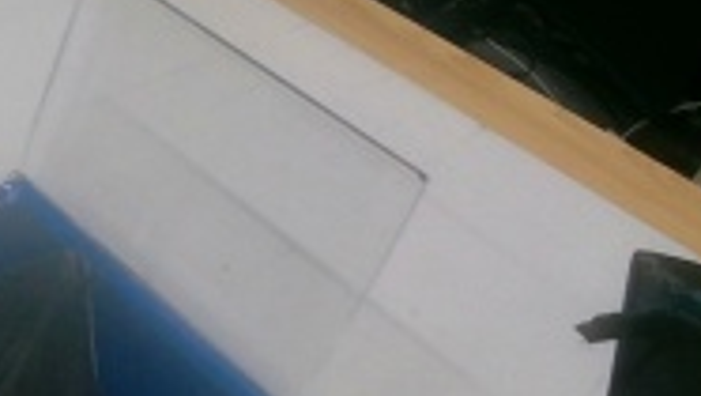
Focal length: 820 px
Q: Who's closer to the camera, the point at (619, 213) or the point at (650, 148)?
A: point at (619, 213)
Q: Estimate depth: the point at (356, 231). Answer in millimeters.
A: 239
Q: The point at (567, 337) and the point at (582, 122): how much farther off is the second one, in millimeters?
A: 181
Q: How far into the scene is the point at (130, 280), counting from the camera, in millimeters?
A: 268
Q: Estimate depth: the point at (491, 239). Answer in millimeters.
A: 361
